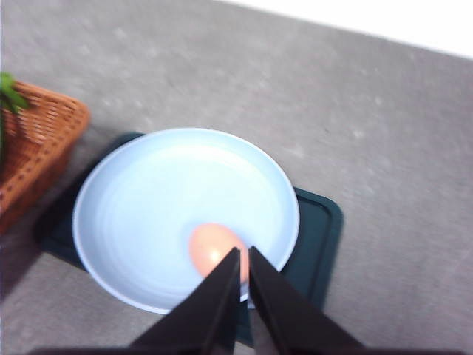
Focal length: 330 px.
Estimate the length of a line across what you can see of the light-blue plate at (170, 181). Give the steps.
Real span ≈ 19.8 cm
Edge pixels: (78, 253), (284, 175)
Apparent span = √((284 - 78)² + (253 - 175)²) = 220 px
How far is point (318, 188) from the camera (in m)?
0.375
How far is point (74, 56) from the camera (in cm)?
51.7
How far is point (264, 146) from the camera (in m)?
0.414
